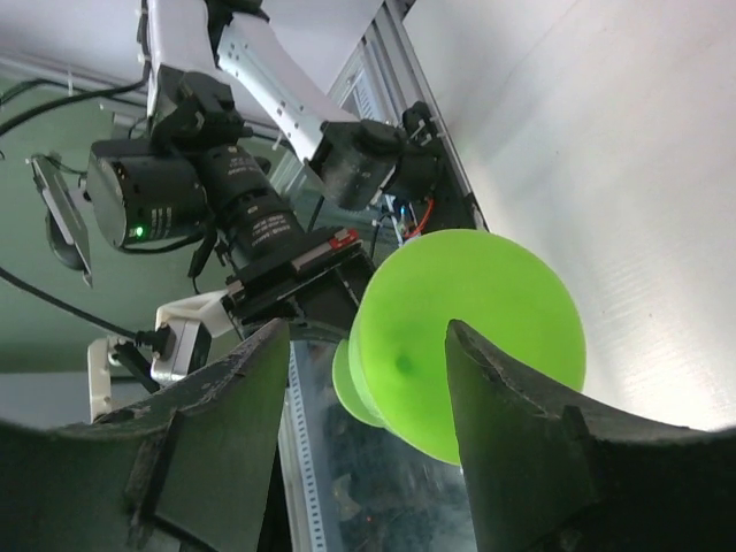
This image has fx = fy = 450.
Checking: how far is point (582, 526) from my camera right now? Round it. 6 centimetres
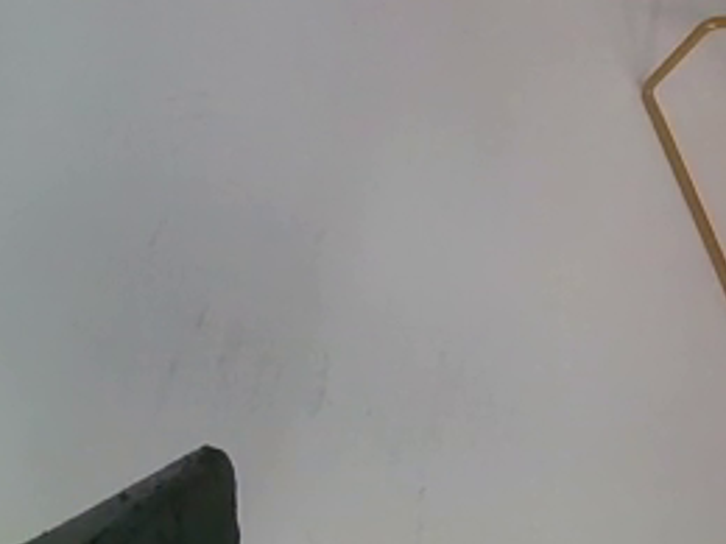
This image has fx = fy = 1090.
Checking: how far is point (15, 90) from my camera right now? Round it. 40 centimetres
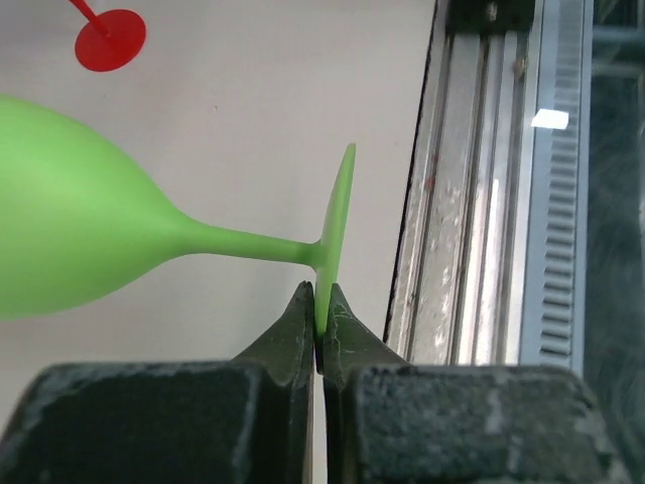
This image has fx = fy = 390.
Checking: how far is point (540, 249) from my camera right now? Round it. 28 centimetres
